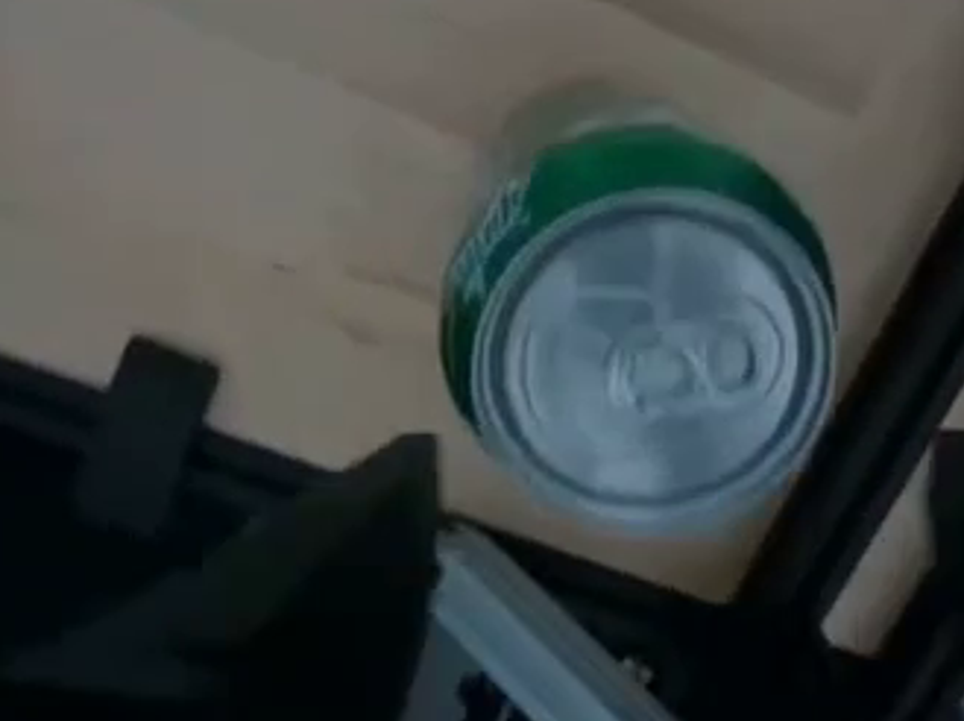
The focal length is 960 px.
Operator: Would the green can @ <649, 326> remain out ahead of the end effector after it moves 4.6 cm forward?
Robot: no
